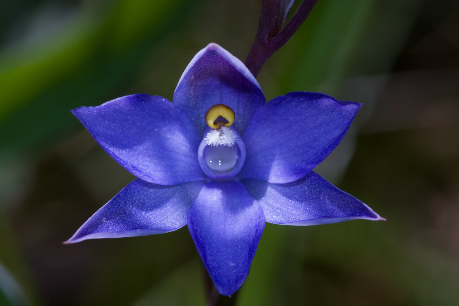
The length of the blue petal at (x=141, y=211) is about 0.5 inches.
